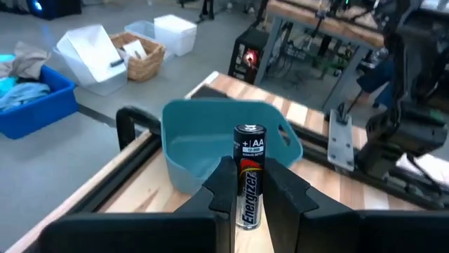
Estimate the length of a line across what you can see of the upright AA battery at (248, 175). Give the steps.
Actual size ~ 4.8 cm
Opposite edges: (247, 228), (250, 124)
Size in pixels = sqrt((250 - 247)**2 + (228 - 124)**2) = 104 px
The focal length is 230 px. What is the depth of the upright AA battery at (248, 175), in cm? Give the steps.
Distance = focal length * actual size / size in pixels = 230 * 4.8 / 104 = 10.6 cm
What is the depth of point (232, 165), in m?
0.092
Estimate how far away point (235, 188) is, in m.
0.079
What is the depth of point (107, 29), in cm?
257.3
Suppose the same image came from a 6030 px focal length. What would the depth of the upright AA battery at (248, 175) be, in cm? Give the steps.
Distance = focal length * actual size / size in pixels = 6030 * 4.8 / 104 = 278.3 cm
